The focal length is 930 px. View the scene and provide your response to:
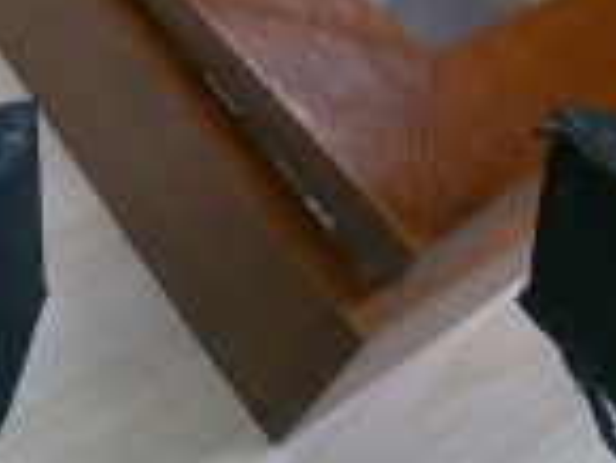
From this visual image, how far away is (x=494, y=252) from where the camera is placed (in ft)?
0.459

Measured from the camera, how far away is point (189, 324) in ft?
0.567

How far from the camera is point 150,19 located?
14.1 centimetres

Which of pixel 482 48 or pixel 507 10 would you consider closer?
pixel 482 48

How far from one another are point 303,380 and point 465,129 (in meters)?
0.048

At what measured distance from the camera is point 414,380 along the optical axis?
0.182 metres

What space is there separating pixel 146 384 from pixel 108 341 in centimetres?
1.0

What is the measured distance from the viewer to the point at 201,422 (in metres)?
0.167

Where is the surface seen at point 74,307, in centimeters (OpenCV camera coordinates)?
(-4.4, 1.4, 17.0)

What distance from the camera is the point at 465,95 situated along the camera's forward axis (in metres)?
0.125

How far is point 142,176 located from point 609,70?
7.8cm

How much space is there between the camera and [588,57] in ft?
0.456

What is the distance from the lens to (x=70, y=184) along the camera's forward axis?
0.597ft

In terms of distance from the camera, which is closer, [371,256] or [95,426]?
[371,256]

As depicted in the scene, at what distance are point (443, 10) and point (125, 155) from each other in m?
0.061

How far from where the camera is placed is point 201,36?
132 mm

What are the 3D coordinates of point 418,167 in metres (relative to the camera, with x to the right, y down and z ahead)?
(0.014, -0.009, 0.124)

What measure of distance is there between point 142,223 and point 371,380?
50mm

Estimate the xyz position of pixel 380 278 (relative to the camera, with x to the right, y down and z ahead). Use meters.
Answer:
(0.009, 0.006, 0.129)

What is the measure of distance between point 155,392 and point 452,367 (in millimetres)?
58
